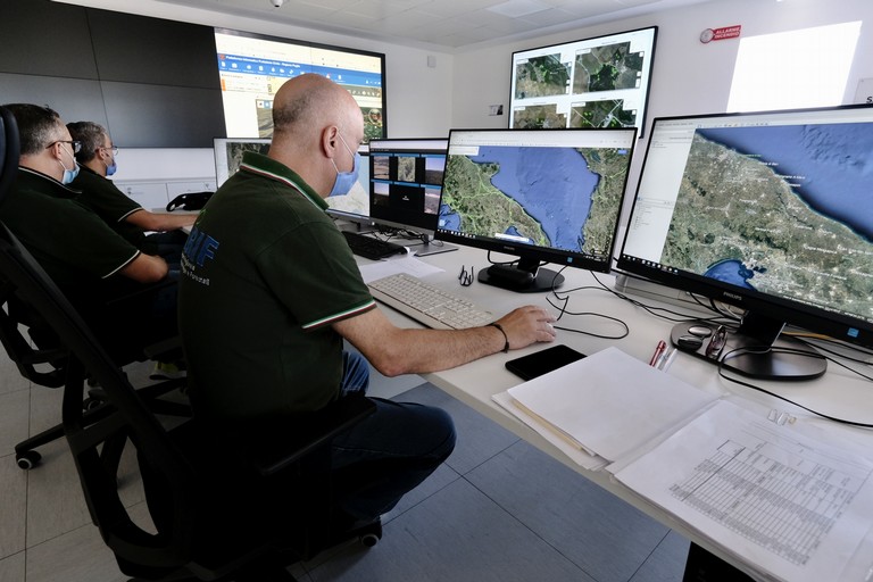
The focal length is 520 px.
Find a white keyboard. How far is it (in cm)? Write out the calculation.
Location: (427, 302)
Edge pixels: (368, 283), (488, 323)
Apparent span = √((488 − 368)² + (323 − 283)²) = 126 px
Actual span ≈ 23.5 cm
Distance = focal length × actual span / apparent span = 520 × 23.5 / 126 = 97.0 cm
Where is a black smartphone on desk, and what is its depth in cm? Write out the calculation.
Location: (542, 362)
Edge pixels: (506, 368), (583, 354)
Apparent span = √((583 − 506)² + (368 − 354)²) = 78 px
Actual span ≈ 11.6 cm
Distance = focal length × actual span / apparent span = 520 × 11.6 / 78 = 77.3 cm
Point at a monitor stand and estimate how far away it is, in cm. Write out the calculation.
Location: (753, 349)
Edge pixels: (671, 332), (826, 365)
Apparent span = √((826 − 671)² + (365 − 332)²) = 158 px
Actual span ≈ 24.4 cm
Distance = focal length × actual span / apparent span = 520 × 24.4 / 158 = 80.3 cm
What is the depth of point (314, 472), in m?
0.710
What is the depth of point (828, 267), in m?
0.687
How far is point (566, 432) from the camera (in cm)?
60.6
